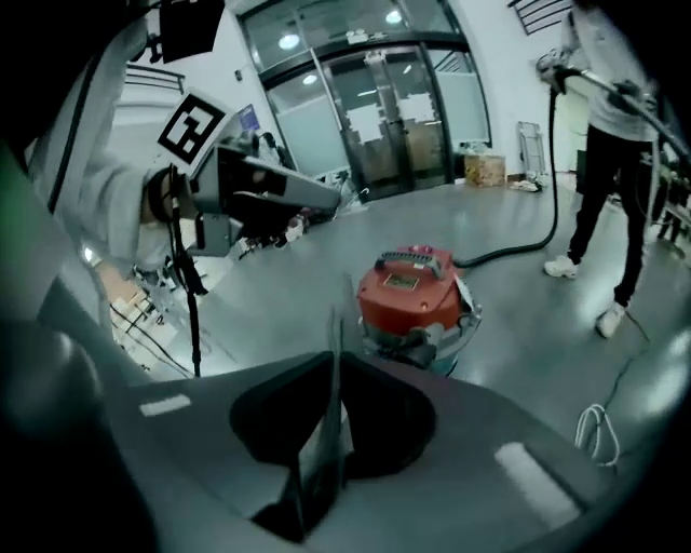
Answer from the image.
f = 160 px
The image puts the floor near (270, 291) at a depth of 147 cm.
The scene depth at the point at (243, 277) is 196 cm.
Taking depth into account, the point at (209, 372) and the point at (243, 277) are 132 cm apart.
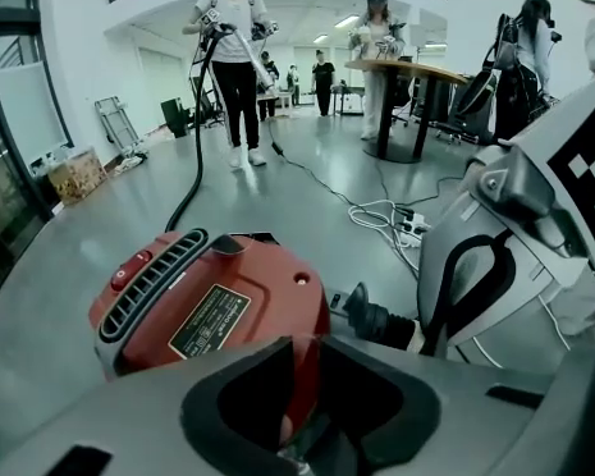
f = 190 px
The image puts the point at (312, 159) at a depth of 162 cm.
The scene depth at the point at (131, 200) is 135 cm.
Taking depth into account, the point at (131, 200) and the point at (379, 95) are 260 cm apart.
